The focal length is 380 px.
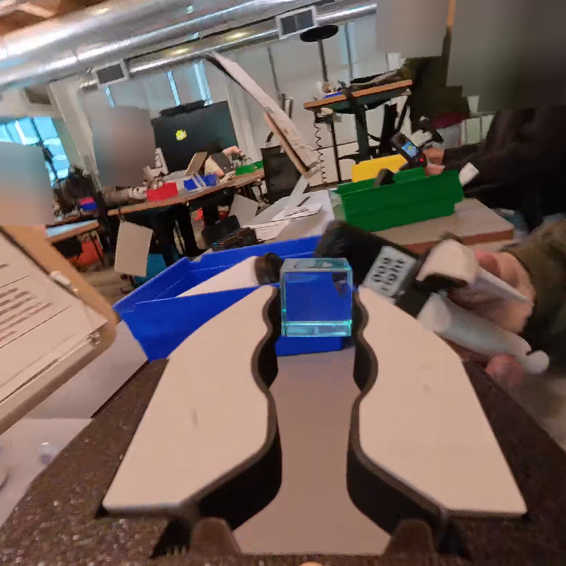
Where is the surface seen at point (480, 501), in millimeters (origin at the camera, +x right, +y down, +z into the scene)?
(33, 36, 57)

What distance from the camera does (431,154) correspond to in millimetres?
1289

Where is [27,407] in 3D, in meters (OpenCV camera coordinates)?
(-0.205, 0.105, 0.322)

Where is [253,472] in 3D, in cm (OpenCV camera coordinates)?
(-0.5, 3.4, 6.6)

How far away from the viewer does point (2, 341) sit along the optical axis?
0.339 metres

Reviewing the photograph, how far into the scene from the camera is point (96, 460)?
2.73 inches

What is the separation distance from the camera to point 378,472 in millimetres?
63

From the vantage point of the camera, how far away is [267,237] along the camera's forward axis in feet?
3.718

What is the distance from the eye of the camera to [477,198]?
106.4 cm

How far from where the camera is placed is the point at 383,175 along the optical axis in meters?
0.923

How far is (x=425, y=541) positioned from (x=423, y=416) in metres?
0.026

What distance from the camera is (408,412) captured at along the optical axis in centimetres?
7.5

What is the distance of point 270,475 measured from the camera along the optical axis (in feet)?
0.225
